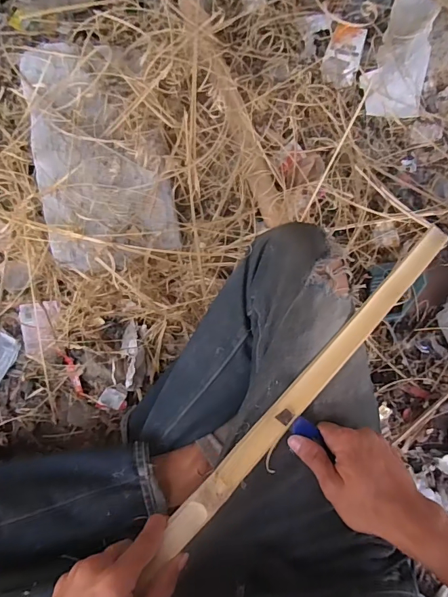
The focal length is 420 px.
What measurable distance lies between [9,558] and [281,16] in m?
0.954

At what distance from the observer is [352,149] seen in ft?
2.481

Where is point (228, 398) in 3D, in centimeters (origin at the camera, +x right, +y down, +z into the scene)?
(0.7, 13.8, 57.2)

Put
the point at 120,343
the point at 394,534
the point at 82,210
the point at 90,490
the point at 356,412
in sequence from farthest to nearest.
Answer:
the point at 120,343, the point at 82,210, the point at 90,490, the point at 356,412, the point at 394,534

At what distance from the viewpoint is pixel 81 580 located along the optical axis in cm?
32.3

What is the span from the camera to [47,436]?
68.3 cm

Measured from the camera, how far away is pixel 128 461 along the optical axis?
22.19 inches

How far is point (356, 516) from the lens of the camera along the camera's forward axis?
1.227 ft

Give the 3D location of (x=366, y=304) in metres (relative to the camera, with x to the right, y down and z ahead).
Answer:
(0.174, 0.008, 0.508)

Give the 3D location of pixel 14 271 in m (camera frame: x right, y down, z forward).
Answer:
(-0.334, -0.043, 0.686)

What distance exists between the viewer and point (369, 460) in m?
0.390

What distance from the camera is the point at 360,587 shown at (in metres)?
0.393

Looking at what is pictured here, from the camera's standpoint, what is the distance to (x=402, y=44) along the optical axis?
0.789 meters

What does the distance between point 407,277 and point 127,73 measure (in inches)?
20.14

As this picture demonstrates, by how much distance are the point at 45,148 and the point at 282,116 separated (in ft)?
1.266

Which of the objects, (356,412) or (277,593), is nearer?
(277,593)

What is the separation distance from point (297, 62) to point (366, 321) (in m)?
0.550

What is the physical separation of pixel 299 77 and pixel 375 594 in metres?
0.768

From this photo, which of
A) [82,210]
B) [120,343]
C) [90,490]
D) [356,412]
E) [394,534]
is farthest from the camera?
[120,343]

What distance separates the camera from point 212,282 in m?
0.694

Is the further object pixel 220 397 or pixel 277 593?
pixel 220 397

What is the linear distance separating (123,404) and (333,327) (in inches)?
14.70

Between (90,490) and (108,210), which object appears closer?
(90,490)
